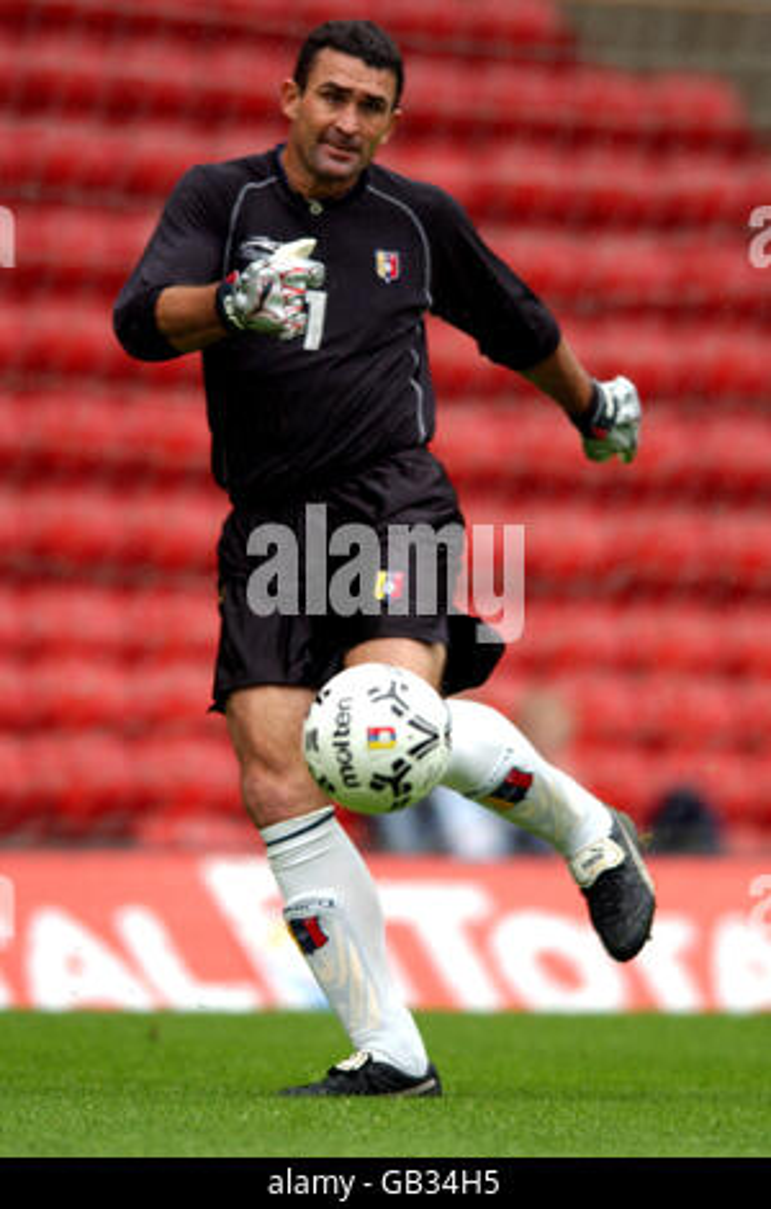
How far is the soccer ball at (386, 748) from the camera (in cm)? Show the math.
Endpoints: (377, 663), (377, 815)
True span ≈ 26.7 cm
Span in the image = 815 - 663 = 152 px
Focal length ≈ 4520 px
Depth = focal length * true span / span in the image = 4520 * 26.7 / 152 = 794.0 cm
